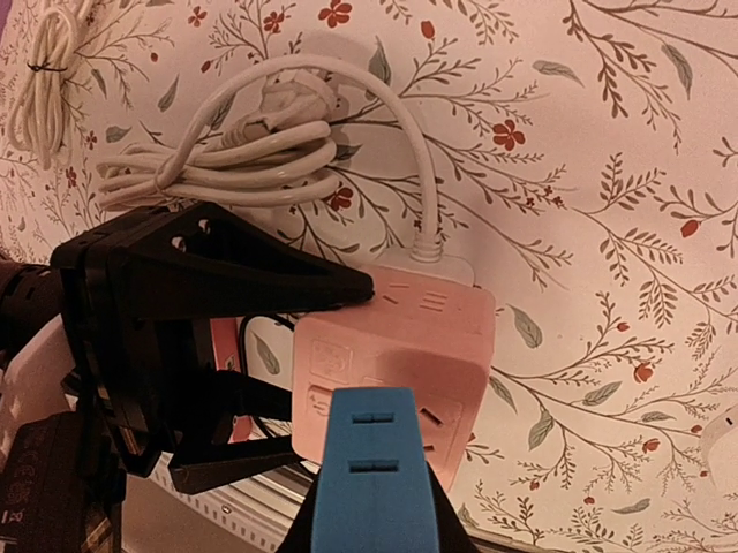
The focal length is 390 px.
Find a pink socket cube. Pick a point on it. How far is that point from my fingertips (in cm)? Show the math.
Where the fingertips would meet: pixel (375, 477), depth ~ 9.3 cm
Pink socket cube: pixel (421, 336), depth ~ 11.4 cm
Ahead = object depth - fingertip depth = 11.4 - 9.3 = 2.1 cm
Right of the fingertips ~ 1.4 cm
Down from the fingertips ~ -3.4 cm
Total distance = sqrt(ahead**2 + right**2 + down**2) = sqrt(2.1**2 + 1.4**2 + (-3.4)**2) = 4.2 cm
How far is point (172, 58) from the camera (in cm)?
20.1
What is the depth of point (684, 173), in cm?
14.1
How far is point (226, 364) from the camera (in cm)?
23.0
